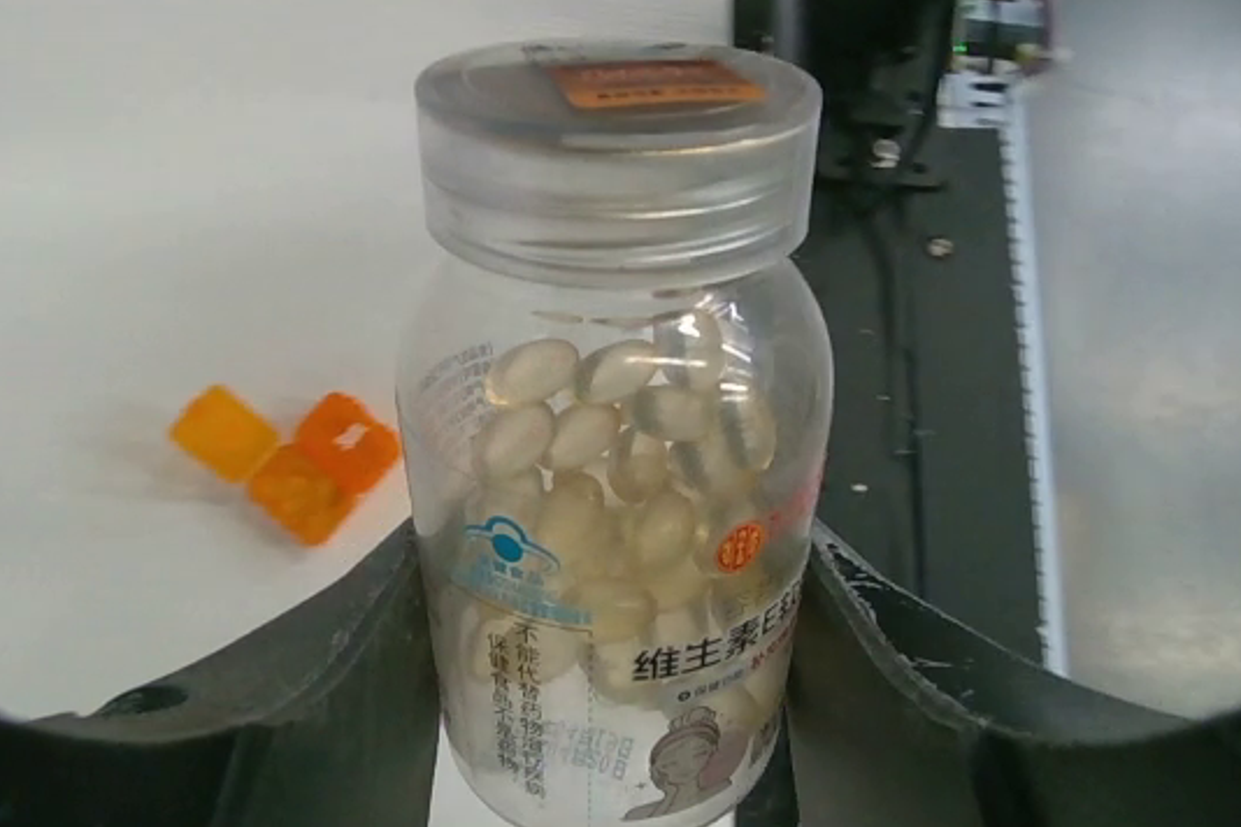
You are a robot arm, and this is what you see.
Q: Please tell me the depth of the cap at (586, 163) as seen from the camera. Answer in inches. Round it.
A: I'd estimate 3 in.
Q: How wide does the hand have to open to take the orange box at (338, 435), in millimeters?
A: 40 mm wide.
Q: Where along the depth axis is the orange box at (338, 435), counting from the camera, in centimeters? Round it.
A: It's roughly 38 cm from the lens.
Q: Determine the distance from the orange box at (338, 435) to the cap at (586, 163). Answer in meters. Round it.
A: That's roughly 0.32 m.
